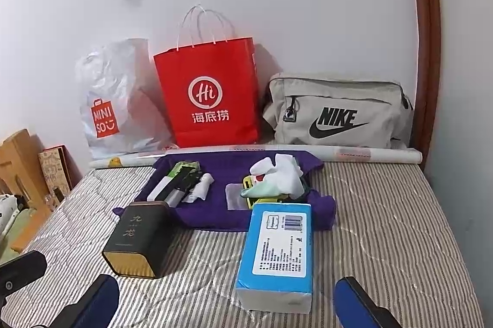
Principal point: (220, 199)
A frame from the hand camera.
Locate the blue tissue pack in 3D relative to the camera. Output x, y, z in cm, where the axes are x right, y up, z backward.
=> (6.4, -6.5, -32.4)
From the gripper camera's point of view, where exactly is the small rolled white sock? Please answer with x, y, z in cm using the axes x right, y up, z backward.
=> (-5.1, 2.9, -52.7)
